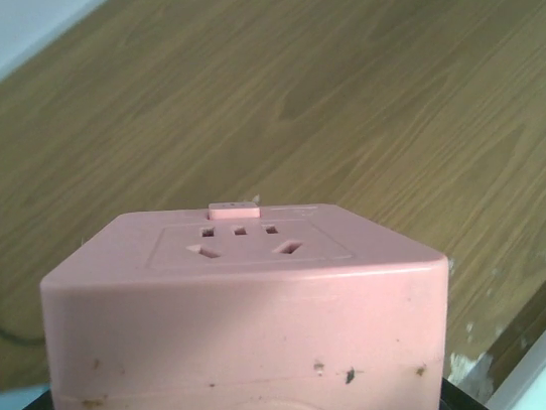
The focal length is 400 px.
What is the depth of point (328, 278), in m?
0.054
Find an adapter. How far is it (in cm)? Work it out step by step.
Location: (244, 338)
Edge pixels: (46, 338), (443, 338)
Span in the image = 443 − 46 = 397 px
True span ≈ 5.6 cm
Depth = focal length × true span ÷ span in the image = 400 × 5.6 ÷ 397 = 5.6 cm
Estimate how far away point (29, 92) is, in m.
0.357
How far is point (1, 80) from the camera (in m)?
0.364
